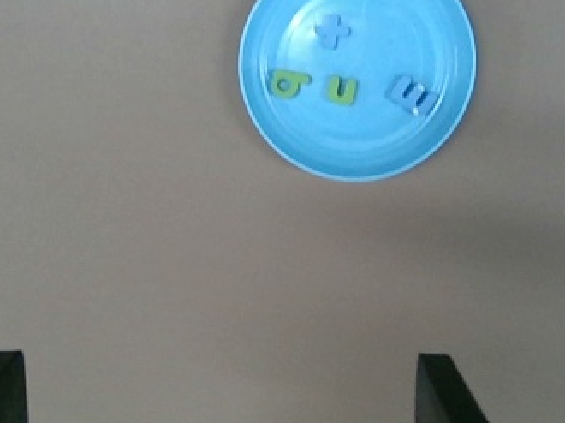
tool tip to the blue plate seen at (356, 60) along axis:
43 centimeters.
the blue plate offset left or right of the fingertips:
Right 9 centimeters.
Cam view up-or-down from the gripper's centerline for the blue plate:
Up.
